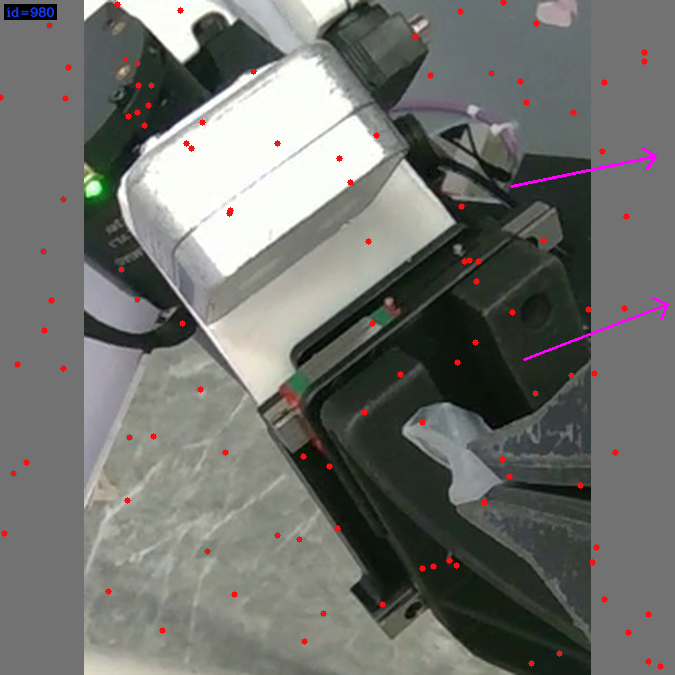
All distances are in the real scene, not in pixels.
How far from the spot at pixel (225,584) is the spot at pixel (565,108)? 0.424 meters
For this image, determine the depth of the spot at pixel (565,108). 0.646 meters
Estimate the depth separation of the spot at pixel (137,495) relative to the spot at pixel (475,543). 0.536 meters
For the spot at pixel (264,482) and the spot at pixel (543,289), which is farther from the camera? The spot at pixel (264,482)
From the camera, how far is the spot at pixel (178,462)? 0.708 meters
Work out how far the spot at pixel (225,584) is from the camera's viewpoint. 0.633 meters
